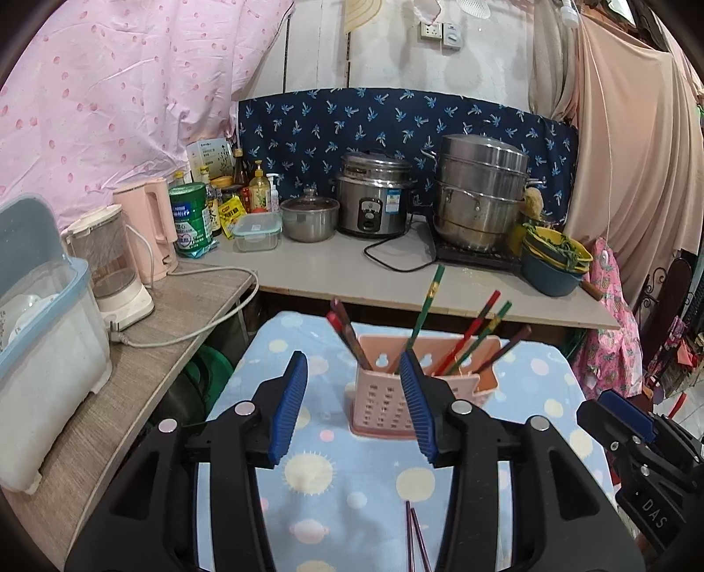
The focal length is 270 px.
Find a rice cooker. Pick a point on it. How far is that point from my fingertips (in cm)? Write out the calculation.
Where the fingertips would meet: pixel (352, 355), depth ≈ 13.1 cm
Rice cooker: pixel (372, 183), depth ≈ 76.1 cm
Ahead = object depth − fingertip depth = 76.1 − 13.1 = 63.0 cm
Right of the fingertips ≈ 6.0 cm
Down from the fingertips ≈ -33.5 cm
Distance = √(ahead² + right² + down²) = √(63.0² + 6.0² + (-33.5)²) = 71.6 cm
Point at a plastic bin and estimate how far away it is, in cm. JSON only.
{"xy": [258, 231], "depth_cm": 72.4}
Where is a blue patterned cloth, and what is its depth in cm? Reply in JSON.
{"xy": [302, 133], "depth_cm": 97.1}
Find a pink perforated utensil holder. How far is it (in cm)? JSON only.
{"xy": [379, 412], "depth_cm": 30.7}
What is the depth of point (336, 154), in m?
0.999
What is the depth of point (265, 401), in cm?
8.2
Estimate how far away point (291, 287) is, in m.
0.612
